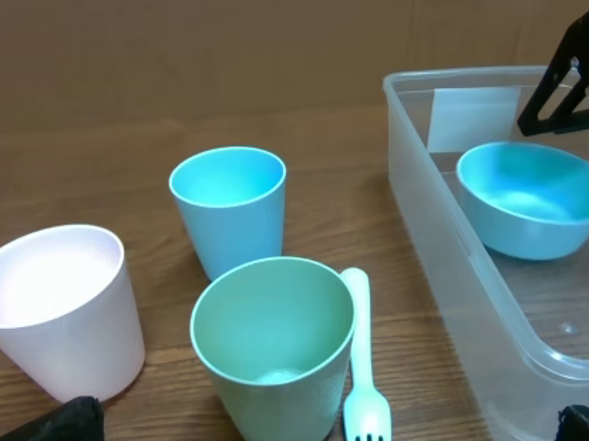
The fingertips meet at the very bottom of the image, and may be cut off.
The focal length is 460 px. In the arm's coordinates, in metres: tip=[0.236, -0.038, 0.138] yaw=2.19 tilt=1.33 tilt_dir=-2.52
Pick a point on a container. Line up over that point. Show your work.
Container: at (585, 329)
Going straight down, the gripper lands: below the image
Offset right in the image ≈ 0.170 m
Offset up in the image ≈ 0.155 m
Image right, in the arm's axes = (cos(yaw), sin(yaw)) = (cos(2.19), sin(2.19)) = (-0.580, 0.814)
Image up, in the arm's axes = (-sin(yaw), cos(yaw)) = (-0.814, -0.580)
Move = offset right × image right + offset up × image up = 0.170 × (-0.580, 0.814) + 0.155 × (-0.814, -0.580) = (-0.225, 0.048) m
Target = tip + move = (0.236, -0.038) + (-0.225, 0.048) = (0.011, 0.010) m
Length of the move = √((-0.225)² + 0.048²) = 0.230 m
Lined up before the move (within 0.02 m)? 0.230 ≥ 0.02, so no
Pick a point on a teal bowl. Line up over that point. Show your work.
Teal bowl: at (538, 199)
Going straight down, the gripper lands: below the image
Offset right in the image ≈ 0.179 m
Offset up in the image ≈ 0.290 m
Image right, in the arm's axes = (cos(yaw), sin(yaw)) = (cos(2.19), sin(2.19)) = (-0.580, 0.814)
Image up, in the arm's axes = (-sin(yaw), cos(yaw)) = (-0.814, -0.580)
Move = offset right × image right + offset up × image up = 0.179 × (-0.580, 0.814) + 0.290 × (-0.814, -0.580) = (-0.340, -0.022) m
Target = tip + move = (0.236, -0.038) + (-0.340, -0.022) = (-0.104, -0.060) m
Length of the move = √((-0.340)² + (-0.022)²) = 0.341 m
Lined up before the move (within 0.02 m)? 0.341 ≥ 0.02, so no
